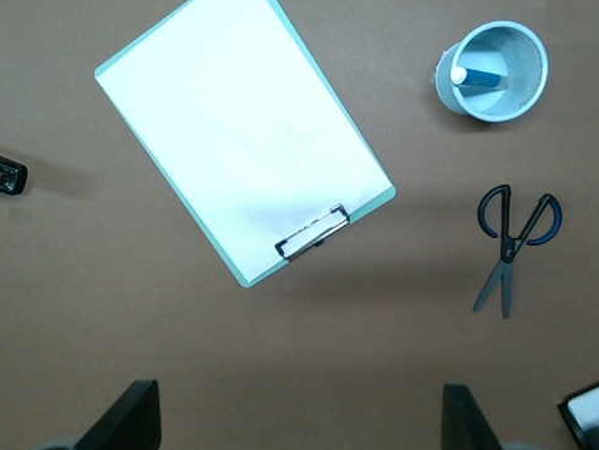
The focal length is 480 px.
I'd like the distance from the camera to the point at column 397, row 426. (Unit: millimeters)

622 millimeters

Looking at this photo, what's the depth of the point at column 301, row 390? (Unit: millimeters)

627 millimeters

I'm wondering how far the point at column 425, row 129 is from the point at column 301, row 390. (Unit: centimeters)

36.4 centimeters

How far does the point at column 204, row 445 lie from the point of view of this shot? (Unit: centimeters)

65.9 centimeters

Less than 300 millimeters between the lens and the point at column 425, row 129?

no

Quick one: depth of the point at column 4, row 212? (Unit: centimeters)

62.1 centimeters

